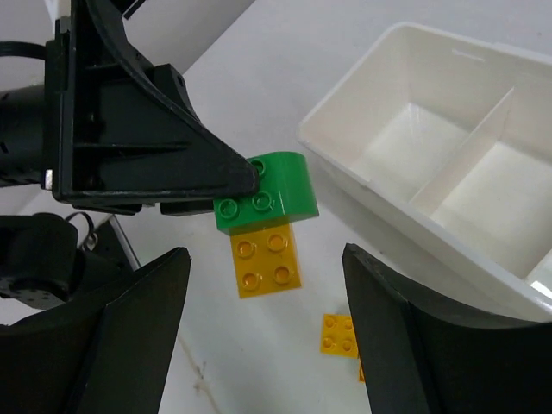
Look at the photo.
the yellow lego at (265, 260) distance (gripper tips): 17 millimeters.
the green brick left-right offset: Right: 9 millimeters.
axial distance tip to the green brick: 21 millimeters.
